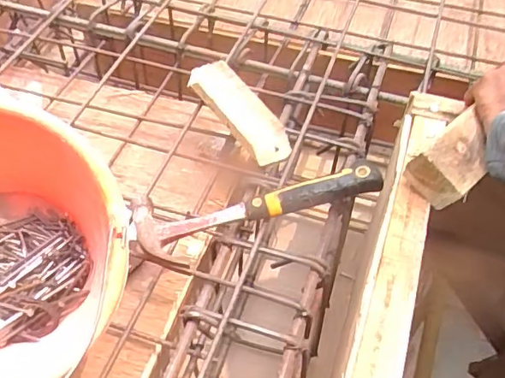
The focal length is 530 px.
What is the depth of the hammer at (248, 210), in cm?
58.1
